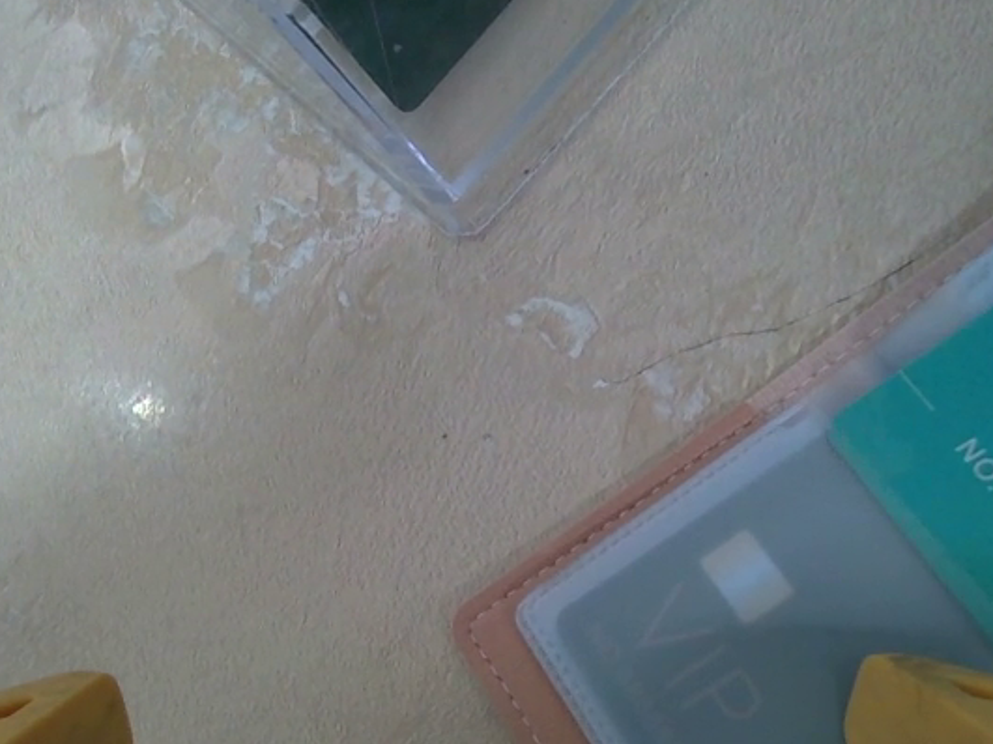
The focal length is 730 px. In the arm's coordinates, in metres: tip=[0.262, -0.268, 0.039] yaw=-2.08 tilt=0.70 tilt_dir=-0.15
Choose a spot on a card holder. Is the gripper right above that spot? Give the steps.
Card holder: at (520, 668)
Spot straight below the gripper: (522, 671)
Error right in the picture ≈ 0.000 m
Error up in the picture ≈ 0.001 m
Picture right, in the arm's axes = (cos(yaw), sin(yaw)) = (cos(-2.08), sin(-2.08)) = (-0.487, -0.873)
Picture up, in the arm's axes = (-sin(yaw), cos(yaw)) = (0.873, -0.487)
Move = error right * picture right + error up * picture up = 0.000 * (-0.487, -0.873) + 0.001 * (0.873, -0.487) = (0.001, 0.000) m
New position = tip + move = (0.262, -0.268) + (0.001, 0.000) = (0.263, -0.268) m
Length of the move = sqrt(0.001^2 + 0.000^2) = 0.001 m
Lined up (within 0.02 m)? 0.001 < 0.02, so yes
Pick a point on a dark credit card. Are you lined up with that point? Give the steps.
Dark credit card: at (726, 660)
Spot straight below the gripper: (522, 671)
Error right in the picture ≈ 0.030 m
Error up in the picture ≈ 0.003 m
Picture right, in the arm's axes = (cos(yaw), sin(yaw)) = (cos(-2.08), sin(-2.08)) = (-0.487, -0.873)
Picture up, in the arm's axes = (-sin(yaw), cos(yaw)) = (0.873, -0.487)
Move = error right * picture right + error up * picture up = 0.030 * (-0.487, -0.873) + 0.003 * (0.873, -0.487) = (-0.012, -0.028) m
New position = tip + move = (0.262, -0.268) + (-0.012, -0.028) = (0.250, -0.296) m
Length of the move = sqrt((-0.012)^2 + (-0.028)^2) = 0.030 m
Lined up (within 0.02 m)? 0.030 >= 0.02, so no
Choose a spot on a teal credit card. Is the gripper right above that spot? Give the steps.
Teal credit card: at (988, 472)
Spot straight below the gripper: (522, 671)
Error right in the picture ≈ 0.064 m
Error up in the picture ≈ 0.028 m
Picture right, in the arm's axes = (cos(yaw), sin(yaw)) = (cos(-2.08), sin(-2.08)) = (-0.487, -0.873)
Picture up, in the arm's axes = (-sin(yaw), cos(yaw)) = (0.873, -0.487)
Move = error right * picture right + error up * picture up = 0.064 * (-0.487, -0.873) + 0.028 * (0.873, -0.487) = (-0.007, -0.070) m
New position = tip + move = (0.262, -0.268) + (-0.007, -0.070) = (0.255, -0.338) m
Length of the move = sqrt((-0.007)^2 + (-0.070)^2) = 0.070 m
Lined up (within 0.02 m)? 0.070 >= 0.02, so no
